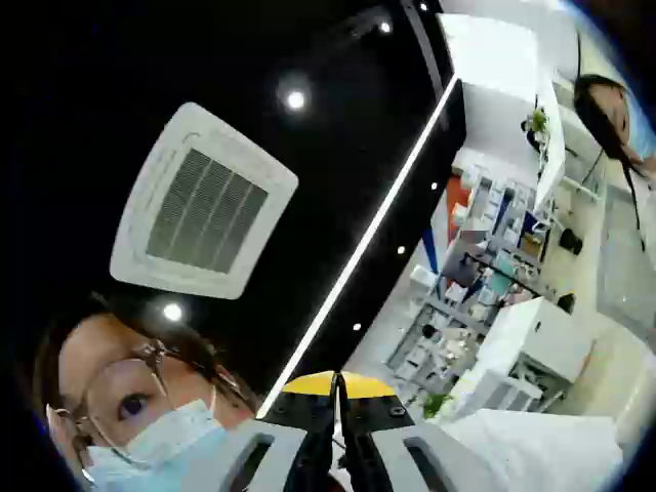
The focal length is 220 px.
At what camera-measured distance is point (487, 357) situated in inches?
15.03

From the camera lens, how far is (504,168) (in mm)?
1518

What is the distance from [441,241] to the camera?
5.705 ft

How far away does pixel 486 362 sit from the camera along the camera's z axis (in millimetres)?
363

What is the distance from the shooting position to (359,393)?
0.08 metres

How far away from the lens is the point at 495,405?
23.9 cm

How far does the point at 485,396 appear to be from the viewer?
266 millimetres

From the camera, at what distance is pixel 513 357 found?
0.37 metres
